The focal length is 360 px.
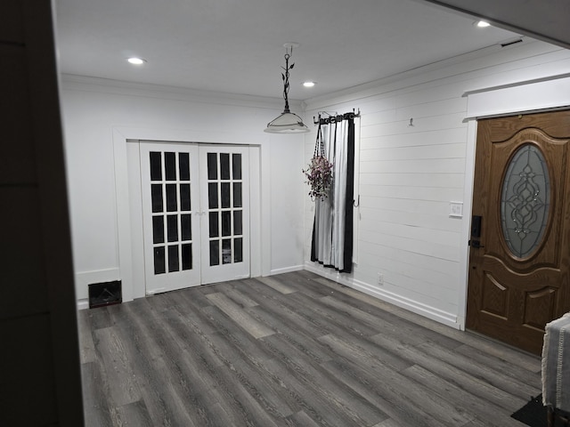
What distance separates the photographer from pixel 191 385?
281cm

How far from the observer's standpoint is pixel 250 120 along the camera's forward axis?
211 inches

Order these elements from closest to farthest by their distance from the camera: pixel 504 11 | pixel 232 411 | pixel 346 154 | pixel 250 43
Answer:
pixel 504 11
pixel 232 411
pixel 250 43
pixel 346 154

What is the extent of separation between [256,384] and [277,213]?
10.5 ft

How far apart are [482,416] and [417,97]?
3.07 meters

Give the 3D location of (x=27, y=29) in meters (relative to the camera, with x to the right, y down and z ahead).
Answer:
(-0.37, -0.27, 0.52)

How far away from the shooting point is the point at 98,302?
4465 mm

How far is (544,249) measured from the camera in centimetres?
305

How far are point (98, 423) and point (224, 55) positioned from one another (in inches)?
123

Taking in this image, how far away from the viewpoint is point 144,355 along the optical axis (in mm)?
3283

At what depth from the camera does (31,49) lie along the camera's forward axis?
528mm

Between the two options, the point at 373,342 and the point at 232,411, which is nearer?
the point at 232,411

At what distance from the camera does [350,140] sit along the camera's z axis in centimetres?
485

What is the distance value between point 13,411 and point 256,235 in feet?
16.5

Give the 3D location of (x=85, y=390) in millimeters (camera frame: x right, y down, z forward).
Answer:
(-1534, 1362, 2789)

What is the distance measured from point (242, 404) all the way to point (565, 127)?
10.7 ft

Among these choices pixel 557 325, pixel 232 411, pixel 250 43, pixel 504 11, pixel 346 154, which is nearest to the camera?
pixel 504 11

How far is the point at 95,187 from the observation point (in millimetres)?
4375

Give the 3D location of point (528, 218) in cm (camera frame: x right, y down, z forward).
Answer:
(212, 4, 315)

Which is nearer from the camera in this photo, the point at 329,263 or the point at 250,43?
the point at 250,43

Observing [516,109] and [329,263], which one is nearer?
[516,109]

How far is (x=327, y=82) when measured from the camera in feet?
14.6

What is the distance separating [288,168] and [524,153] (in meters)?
3.31
